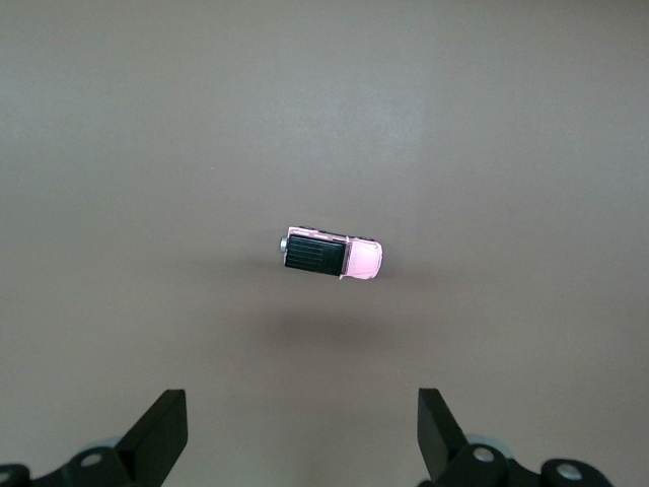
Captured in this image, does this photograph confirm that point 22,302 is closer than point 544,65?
No

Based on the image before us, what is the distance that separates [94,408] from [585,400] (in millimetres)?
718

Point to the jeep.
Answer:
(334,255)

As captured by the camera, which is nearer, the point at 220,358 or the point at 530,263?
the point at 530,263

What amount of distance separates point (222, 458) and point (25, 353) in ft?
1.073

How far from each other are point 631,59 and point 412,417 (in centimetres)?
54.4

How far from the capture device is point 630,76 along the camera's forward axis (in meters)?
0.479

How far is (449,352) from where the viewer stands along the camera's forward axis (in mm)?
550

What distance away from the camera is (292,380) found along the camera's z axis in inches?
22.29

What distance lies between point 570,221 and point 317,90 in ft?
1.212

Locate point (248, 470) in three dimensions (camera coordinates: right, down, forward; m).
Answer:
(-0.120, 0.339, 0.595)

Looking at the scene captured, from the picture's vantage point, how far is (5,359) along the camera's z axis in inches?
22.51

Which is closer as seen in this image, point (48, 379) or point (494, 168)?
point (494, 168)

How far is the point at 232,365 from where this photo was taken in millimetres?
564

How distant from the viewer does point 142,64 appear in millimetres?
493

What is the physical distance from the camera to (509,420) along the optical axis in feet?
1.856

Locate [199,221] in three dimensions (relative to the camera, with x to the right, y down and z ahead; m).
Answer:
(-0.172, -0.035, 0.527)

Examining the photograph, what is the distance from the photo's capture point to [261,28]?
0.481 metres
